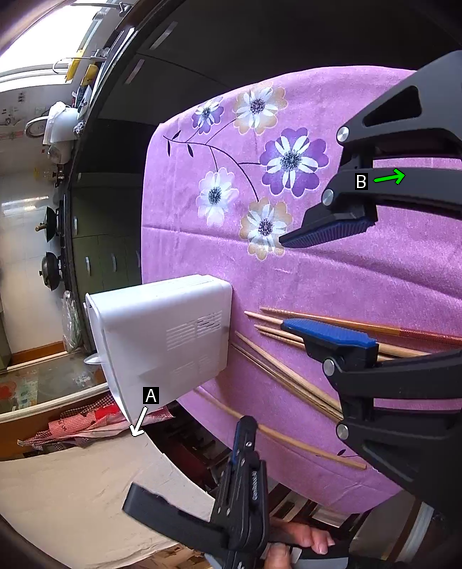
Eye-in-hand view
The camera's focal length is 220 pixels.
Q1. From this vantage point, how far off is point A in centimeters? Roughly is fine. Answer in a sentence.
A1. The camera is separated from point A by 99 cm.

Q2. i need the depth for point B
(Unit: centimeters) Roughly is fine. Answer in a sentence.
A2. The depth of point B is 4 cm.

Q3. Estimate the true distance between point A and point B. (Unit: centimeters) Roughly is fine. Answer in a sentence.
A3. Point A and point B sit about 146 cm from each other.

